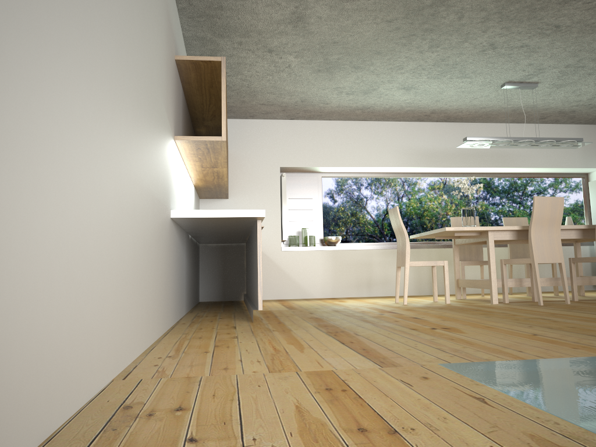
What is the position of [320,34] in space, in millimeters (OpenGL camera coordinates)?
(199, 1545, -4582)

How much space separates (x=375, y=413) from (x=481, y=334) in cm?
170

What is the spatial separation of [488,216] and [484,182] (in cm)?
53

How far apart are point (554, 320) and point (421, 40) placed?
8.92 feet

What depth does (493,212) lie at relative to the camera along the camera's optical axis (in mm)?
7822

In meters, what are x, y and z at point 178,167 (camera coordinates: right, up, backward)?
(-0.96, 0.33, -4.15)

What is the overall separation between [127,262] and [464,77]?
4.73 m

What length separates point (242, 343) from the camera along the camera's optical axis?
2.64 metres

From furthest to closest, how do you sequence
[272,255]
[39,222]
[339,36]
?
1. [272,255]
2. [339,36]
3. [39,222]

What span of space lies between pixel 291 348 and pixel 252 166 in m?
4.76

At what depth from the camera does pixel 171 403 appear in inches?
56.9

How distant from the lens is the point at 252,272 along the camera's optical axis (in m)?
4.61

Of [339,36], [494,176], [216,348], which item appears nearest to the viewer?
[216,348]

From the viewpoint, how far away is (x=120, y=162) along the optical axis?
1.95 meters

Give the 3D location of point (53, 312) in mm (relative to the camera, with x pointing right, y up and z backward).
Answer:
(-573, -245, -1210)

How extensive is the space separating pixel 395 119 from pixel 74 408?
6.42 meters

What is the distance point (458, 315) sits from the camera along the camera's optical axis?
3.92 meters

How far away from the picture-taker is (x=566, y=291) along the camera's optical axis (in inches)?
192

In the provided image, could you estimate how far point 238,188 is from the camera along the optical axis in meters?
6.94

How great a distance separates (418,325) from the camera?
3.30 m

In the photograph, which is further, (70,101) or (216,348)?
(216,348)

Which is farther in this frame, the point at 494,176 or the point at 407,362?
the point at 494,176

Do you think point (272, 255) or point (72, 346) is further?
point (272, 255)
